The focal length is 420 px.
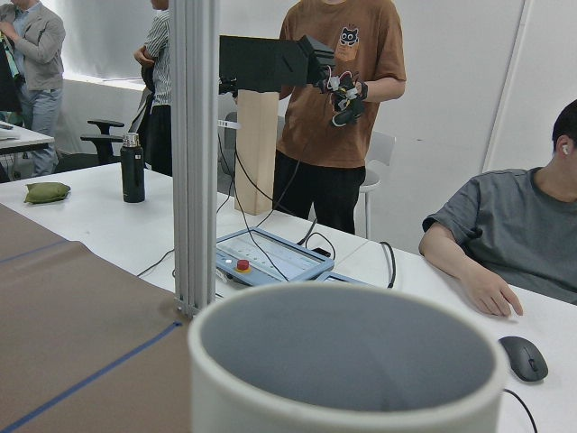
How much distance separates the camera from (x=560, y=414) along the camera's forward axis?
26.55 inches

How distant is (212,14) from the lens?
19.88 inches

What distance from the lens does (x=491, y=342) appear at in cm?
12.9

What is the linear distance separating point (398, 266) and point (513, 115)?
1369 mm

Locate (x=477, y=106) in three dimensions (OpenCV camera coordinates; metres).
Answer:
(0.947, -0.546, 2.101)

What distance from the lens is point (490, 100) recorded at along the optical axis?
206.1 centimetres

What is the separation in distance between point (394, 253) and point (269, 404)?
1.140 meters

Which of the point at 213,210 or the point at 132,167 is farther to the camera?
the point at 132,167

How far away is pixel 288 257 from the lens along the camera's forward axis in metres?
1.055

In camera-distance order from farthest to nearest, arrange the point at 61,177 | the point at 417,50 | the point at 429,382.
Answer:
the point at 417,50 > the point at 61,177 > the point at 429,382

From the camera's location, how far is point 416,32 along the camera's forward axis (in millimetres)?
2155

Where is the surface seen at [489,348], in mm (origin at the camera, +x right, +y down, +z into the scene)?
(60, 40, 125)

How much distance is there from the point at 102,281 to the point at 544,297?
3.286 feet

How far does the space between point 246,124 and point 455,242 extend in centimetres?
71.9

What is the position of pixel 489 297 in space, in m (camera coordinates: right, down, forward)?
(0.442, 0.181, 0.918)

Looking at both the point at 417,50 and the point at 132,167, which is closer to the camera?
the point at 132,167

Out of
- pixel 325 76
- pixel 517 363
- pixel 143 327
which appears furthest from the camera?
pixel 325 76

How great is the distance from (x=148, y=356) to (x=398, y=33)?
142.8 cm

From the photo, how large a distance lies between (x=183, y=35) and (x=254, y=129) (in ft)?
2.562

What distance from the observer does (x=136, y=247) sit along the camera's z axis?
110.1 cm

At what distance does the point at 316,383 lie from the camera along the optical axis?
15.2 cm

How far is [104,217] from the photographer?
1.265m
